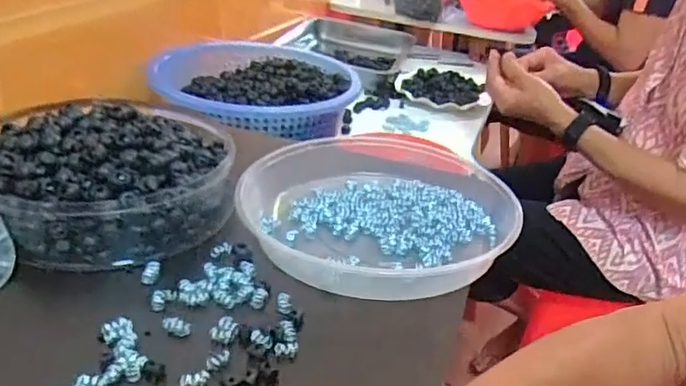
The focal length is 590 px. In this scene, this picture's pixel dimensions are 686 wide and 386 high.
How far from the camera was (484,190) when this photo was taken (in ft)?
1.811

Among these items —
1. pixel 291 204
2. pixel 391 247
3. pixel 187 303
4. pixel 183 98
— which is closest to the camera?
pixel 187 303

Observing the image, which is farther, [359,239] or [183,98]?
[183,98]

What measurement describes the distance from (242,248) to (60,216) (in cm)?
12.2

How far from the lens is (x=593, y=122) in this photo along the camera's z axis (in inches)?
33.60

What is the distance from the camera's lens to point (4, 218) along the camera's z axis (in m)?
0.441

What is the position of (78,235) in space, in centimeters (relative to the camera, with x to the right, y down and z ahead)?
(-18.5, 3.2, 45.1)

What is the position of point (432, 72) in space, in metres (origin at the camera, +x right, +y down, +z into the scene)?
(0.184, -0.238, 1.204)

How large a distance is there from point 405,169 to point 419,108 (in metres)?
0.472

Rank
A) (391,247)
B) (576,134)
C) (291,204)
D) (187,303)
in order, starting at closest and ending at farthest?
(187,303)
(391,247)
(291,204)
(576,134)

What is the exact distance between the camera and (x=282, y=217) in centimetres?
51.8

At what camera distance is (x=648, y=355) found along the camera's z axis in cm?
28.3

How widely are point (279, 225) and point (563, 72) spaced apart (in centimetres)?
65.8

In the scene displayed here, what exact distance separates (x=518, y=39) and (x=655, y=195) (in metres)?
0.723

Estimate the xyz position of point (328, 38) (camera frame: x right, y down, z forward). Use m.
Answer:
(-0.026, -0.347, 1.418)

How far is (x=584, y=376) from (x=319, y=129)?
1.935ft

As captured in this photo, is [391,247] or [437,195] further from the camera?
[437,195]

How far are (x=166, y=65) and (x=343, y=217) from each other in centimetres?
51.2

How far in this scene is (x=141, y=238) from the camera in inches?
18.23

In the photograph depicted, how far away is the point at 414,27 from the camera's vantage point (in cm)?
140.5

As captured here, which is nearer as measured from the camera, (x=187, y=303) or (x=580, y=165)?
(x=187, y=303)

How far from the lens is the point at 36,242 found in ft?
1.476

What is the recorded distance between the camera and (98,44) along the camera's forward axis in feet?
2.572
